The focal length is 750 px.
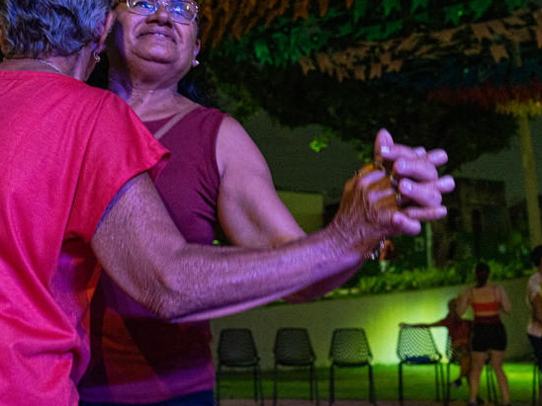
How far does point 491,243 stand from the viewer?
21.3 metres

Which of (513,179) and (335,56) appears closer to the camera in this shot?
(335,56)

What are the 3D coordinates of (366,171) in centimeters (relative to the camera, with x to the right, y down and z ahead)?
(14, -5, 111)

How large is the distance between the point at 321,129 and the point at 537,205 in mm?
5352

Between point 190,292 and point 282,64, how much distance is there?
36.2ft

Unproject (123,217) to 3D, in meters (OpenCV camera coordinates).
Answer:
(-0.21, 0.02, 1.06)

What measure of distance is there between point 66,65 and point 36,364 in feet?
1.70

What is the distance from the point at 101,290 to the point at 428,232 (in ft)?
63.1

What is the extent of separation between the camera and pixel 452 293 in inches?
646

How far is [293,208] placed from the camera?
2989 centimetres

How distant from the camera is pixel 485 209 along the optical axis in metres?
35.8

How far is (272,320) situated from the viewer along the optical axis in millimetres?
15638

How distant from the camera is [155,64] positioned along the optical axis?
198 cm

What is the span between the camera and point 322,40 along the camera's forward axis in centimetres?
1062

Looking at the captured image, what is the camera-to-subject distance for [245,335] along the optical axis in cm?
1028

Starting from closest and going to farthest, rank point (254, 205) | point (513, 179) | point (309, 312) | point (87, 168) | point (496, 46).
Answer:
1. point (87, 168)
2. point (254, 205)
3. point (496, 46)
4. point (309, 312)
5. point (513, 179)

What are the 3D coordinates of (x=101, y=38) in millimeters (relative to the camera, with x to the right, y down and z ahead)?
(-303, -295, 1308)

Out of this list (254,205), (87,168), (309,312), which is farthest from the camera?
(309,312)

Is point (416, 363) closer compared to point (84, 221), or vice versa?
point (84, 221)

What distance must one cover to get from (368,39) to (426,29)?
800 mm

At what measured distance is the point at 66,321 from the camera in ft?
3.49

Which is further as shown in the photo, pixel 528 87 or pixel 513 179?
pixel 513 179

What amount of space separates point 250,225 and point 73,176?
2.26 feet
